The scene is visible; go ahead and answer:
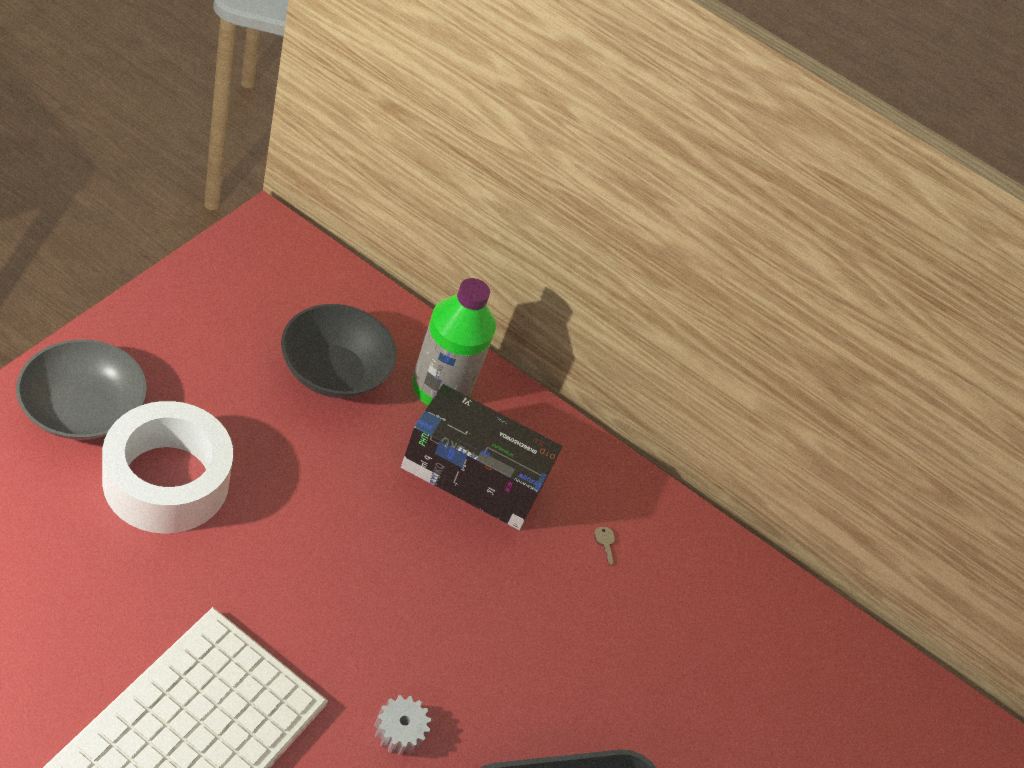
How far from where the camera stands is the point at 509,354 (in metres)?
1.337

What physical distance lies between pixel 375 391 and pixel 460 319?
0.461 feet

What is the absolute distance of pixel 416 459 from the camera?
1.180 metres

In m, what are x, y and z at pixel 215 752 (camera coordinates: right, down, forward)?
(-0.237, 0.295, 0.965)

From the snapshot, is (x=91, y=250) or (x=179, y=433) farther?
(x=91, y=250)

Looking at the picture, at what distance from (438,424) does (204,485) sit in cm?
22.5

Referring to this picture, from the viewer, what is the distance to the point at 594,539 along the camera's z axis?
1.207m

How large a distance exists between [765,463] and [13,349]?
134.7cm

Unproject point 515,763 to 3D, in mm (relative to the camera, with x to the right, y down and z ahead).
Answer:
(3, 312, 992)

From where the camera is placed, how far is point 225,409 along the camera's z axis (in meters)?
1.190

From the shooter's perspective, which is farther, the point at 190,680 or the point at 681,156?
the point at 681,156

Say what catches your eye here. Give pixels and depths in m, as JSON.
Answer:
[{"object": "bowl", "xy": [338, 350], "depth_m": 1.267}]

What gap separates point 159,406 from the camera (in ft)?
3.657

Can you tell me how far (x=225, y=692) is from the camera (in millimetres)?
997

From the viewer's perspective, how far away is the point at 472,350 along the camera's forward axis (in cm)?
118.7

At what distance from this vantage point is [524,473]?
1146mm

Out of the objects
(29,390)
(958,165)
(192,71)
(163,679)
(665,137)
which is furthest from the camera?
(192,71)

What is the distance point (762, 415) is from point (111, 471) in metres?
0.611
